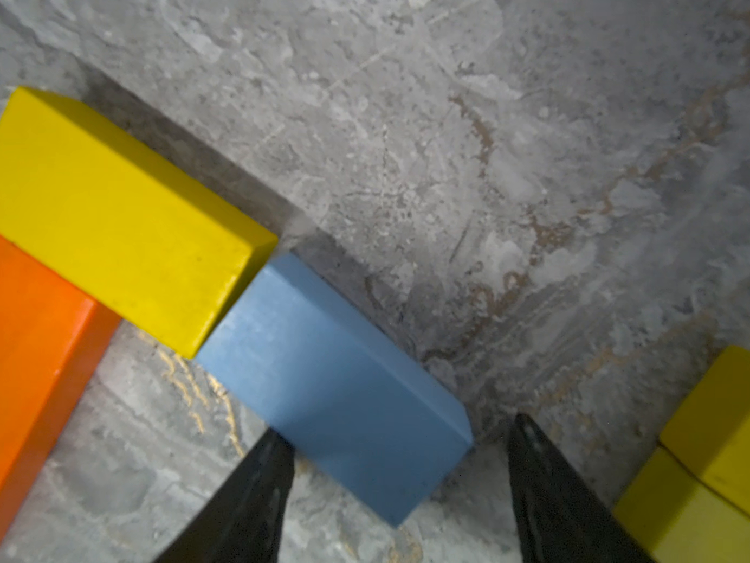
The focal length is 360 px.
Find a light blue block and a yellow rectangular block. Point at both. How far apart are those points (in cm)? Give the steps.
Light blue block: pixel (295, 351), depth ~ 8.1 cm
Yellow rectangular block: pixel (689, 528), depth ~ 8.4 cm
Difference across the image ~ 9.8 cm
Depth difference = 8.4 - 8.1 = 0.3 cm
Total distance = sqrt(difference across the image**2 + depth difference**2) = sqrt(9.8**2 + 0.3**2) = 9.8 cm
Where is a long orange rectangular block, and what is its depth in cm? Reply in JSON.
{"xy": [24, 336], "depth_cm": 8.5}
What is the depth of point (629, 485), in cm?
9.9
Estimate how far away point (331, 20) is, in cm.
9.2
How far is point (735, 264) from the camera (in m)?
0.09
